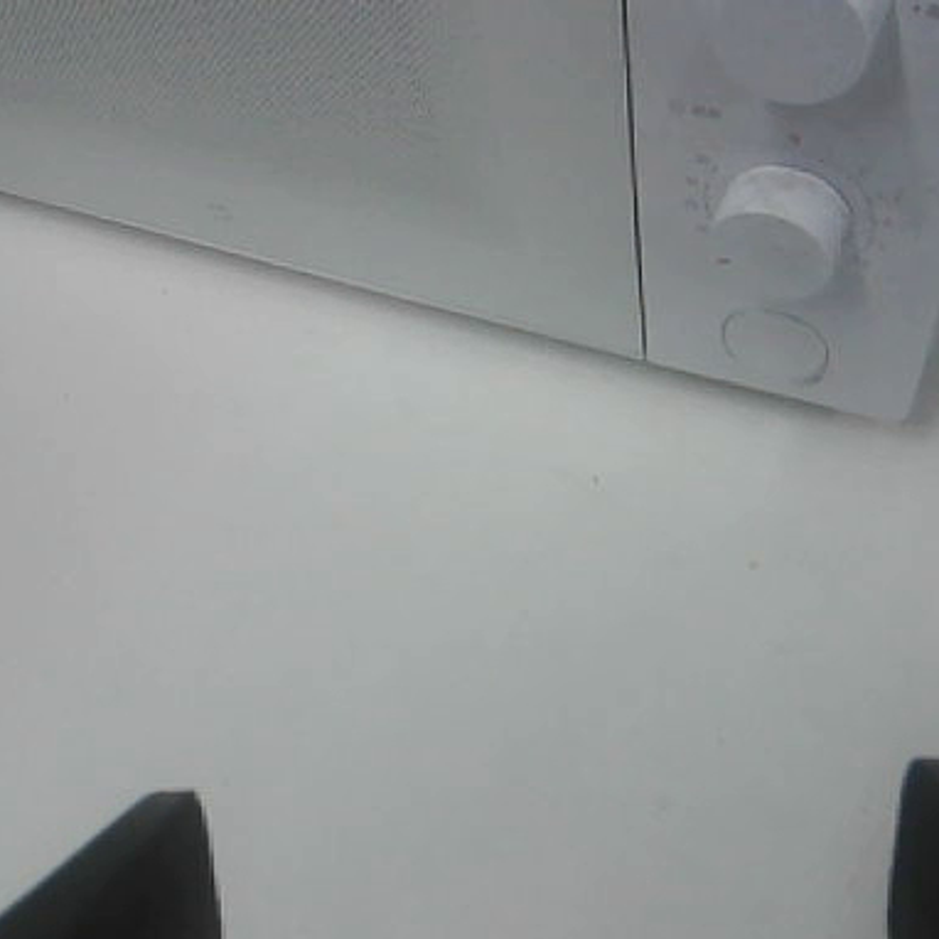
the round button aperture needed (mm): 35
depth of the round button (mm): 403
